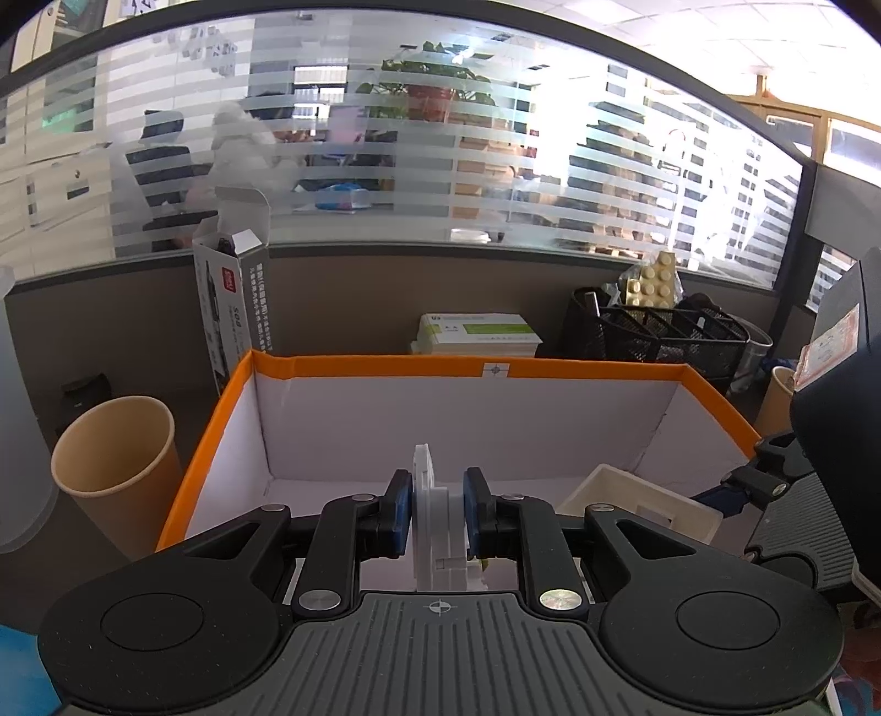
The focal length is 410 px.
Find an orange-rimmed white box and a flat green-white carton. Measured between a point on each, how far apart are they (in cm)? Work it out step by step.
Orange-rimmed white box: pixel (386, 367), depth ~ 22.2 cm
Flat green-white carton: pixel (477, 334), depth ~ 33.7 cm
Gap in the image plane ~ 6.7 cm
Depth gap = 33.7 - 22.2 = 11.5 cm
Distance = sqrt(gap in the image plane**2 + depth gap**2) = sqrt(6.7**2 + 11.5**2) = 13.3 cm
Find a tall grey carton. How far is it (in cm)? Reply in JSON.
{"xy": [232, 309], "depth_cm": 25.4}
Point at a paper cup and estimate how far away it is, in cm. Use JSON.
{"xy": [119, 468], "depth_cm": 18.3}
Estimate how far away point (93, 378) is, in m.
0.284
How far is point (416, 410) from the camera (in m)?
0.240
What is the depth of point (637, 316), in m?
0.358
